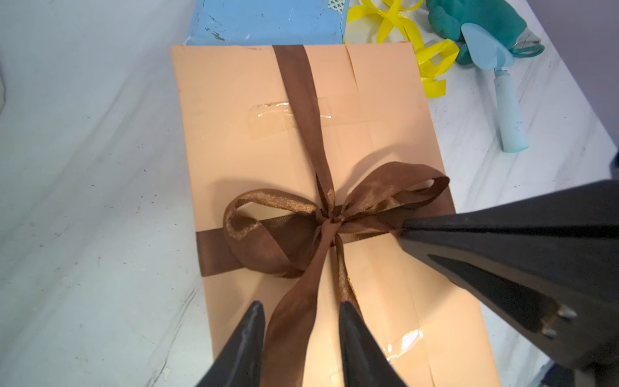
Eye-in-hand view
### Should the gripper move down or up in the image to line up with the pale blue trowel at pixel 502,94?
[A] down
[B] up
[B]

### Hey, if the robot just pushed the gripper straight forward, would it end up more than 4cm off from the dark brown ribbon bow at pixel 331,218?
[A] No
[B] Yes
[A]

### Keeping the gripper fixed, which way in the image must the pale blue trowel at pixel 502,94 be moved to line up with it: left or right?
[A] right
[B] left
[B]

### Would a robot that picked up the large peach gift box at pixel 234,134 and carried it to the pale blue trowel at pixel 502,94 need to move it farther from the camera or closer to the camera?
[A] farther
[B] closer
[A]

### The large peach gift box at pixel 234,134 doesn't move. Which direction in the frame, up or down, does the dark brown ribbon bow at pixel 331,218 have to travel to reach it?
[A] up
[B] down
[A]

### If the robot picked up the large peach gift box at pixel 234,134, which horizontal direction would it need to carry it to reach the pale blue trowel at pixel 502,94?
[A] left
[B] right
[B]

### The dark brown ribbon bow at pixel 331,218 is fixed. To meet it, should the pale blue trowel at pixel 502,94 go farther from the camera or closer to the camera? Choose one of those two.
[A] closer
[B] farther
[A]

